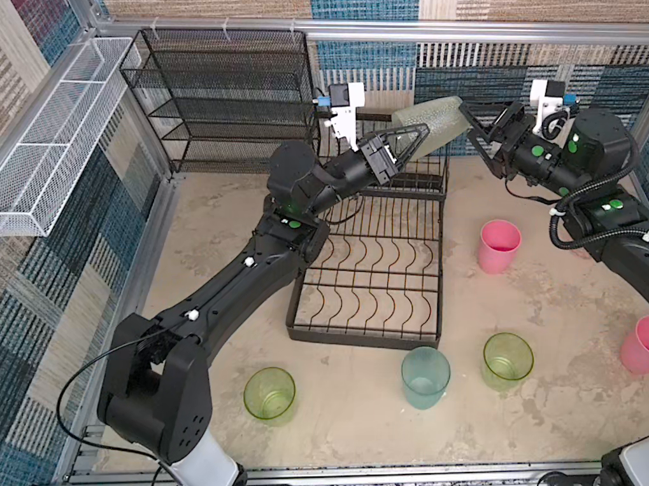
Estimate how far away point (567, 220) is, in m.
0.61
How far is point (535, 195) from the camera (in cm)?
67.2
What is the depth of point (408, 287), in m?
0.98
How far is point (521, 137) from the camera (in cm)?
65.1
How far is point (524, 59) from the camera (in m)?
1.07
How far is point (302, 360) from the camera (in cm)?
90.7
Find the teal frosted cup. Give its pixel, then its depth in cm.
(427, 374), 86.2 cm
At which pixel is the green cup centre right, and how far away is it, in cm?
(508, 357), 89.7 cm
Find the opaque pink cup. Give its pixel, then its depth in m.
(497, 248), 0.943 m
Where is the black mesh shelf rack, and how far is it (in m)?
(221, 100), 1.128 m
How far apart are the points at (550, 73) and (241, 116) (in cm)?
73.0
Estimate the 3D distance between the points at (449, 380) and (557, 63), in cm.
72.9
